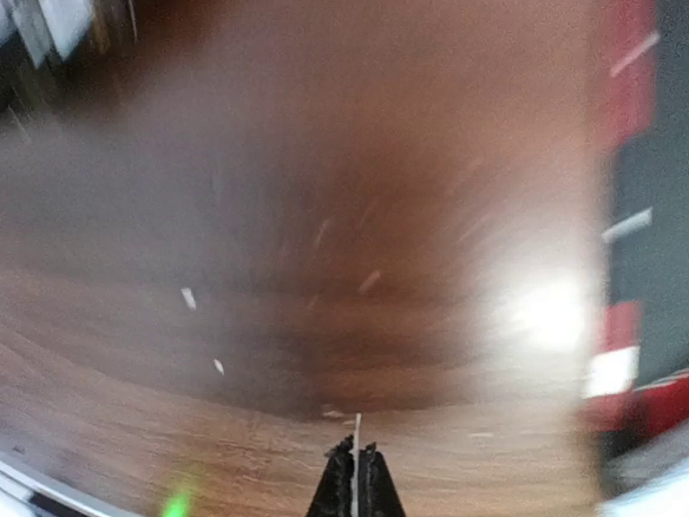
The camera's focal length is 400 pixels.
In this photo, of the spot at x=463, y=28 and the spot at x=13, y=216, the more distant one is the spot at x=13, y=216.
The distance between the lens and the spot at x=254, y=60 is 88 millimetres.
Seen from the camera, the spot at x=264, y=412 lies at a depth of 118 millimetres.
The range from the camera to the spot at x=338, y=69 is 86 millimetres.
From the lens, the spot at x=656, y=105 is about 74 millimetres away.
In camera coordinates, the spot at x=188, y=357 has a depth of 116 millimetres.
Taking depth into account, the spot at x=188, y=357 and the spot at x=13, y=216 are 87 millimetres apart.
